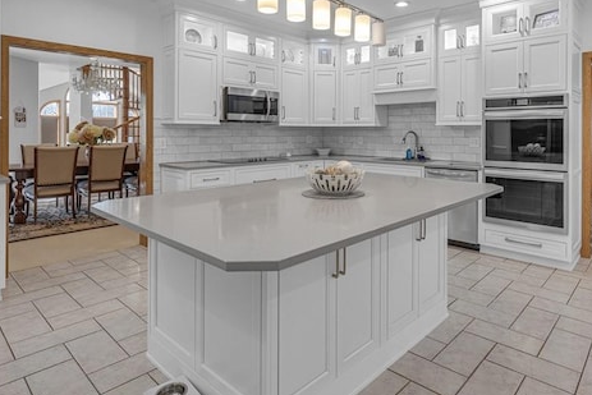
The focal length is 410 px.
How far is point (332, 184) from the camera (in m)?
2.207
